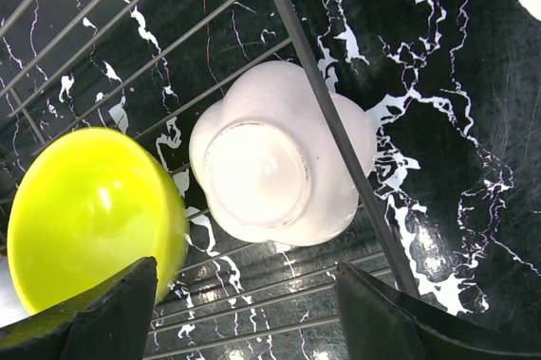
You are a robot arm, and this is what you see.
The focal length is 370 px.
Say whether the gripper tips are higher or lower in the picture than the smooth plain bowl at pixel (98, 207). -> lower
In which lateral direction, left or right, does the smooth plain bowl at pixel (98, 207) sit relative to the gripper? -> left
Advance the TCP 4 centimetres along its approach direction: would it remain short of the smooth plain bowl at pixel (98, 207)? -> yes
